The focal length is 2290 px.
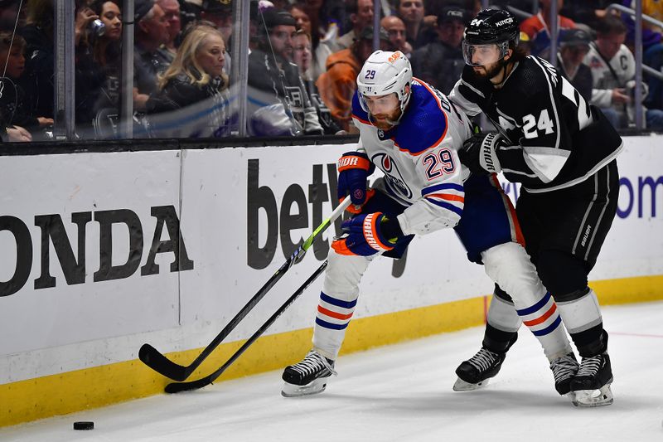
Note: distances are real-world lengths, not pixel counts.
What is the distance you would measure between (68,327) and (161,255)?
0.71 metres

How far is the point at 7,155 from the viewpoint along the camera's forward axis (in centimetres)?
697

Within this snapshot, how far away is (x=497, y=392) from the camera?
8.04 m

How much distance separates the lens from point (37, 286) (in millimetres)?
7145

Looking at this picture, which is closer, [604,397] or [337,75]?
[604,397]

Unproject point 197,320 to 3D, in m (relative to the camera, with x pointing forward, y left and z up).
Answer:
(8.39, 0.49, -0.36)

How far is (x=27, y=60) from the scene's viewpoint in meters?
7.48

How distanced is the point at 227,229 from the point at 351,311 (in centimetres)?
85

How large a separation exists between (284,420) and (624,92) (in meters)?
6.14

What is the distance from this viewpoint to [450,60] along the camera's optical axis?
37.0 ft

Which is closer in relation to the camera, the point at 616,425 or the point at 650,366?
the point at 616,425

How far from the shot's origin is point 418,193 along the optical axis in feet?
24.9

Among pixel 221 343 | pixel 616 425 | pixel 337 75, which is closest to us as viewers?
pixel 616 425

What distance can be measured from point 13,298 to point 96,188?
2.16 ft

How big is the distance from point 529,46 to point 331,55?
7.66ft

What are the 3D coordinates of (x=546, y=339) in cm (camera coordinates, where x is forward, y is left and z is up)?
(753, -71, -39)

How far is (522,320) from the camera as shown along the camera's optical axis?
7.55 metres

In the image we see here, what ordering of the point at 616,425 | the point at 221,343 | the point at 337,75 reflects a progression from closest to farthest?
1. the point at 616,425
2. the point at 221,343
3. the point at 337,75

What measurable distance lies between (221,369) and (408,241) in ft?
2.73

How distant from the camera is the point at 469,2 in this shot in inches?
454

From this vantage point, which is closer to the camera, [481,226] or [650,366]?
[481,226]

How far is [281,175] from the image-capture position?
9.10 meters

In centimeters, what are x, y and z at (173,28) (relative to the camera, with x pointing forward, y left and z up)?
(859, 59, 72)
